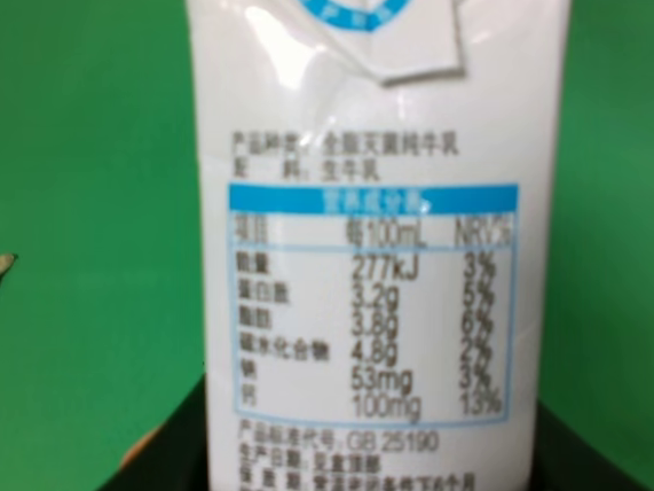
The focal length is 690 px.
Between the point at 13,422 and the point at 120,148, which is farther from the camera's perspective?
the point at 120,148

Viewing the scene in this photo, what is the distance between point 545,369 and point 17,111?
0.373 meters

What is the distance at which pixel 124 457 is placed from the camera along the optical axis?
360 millimetres

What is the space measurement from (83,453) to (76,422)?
0.017 m

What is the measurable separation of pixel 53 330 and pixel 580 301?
0.959ft

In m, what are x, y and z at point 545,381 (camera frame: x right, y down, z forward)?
(0.113, 0.070, 0.365)

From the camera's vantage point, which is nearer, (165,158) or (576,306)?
(576,306)

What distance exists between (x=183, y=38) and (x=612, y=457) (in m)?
0.377

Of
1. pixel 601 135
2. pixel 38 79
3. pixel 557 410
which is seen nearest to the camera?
pixel 557 410

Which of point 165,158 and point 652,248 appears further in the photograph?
point 165,158

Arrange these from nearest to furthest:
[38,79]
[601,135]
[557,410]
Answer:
[557,410] < [601,135] < [38,79]

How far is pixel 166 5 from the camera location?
0.509 m

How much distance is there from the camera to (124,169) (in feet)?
1.457

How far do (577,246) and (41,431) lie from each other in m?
0.307

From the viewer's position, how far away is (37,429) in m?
0.370

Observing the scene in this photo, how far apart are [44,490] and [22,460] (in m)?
0.021

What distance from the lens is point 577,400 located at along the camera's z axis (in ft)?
1.174

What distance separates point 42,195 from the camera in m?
0.440

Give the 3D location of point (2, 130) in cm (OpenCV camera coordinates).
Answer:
(-21.6, -7.7, 46.5)

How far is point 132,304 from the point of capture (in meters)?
0.401

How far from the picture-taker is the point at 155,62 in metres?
0.484

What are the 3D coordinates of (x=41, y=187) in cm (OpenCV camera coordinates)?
(-18.1, -3.7, 44.2)

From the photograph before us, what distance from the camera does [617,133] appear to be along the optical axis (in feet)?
1.350
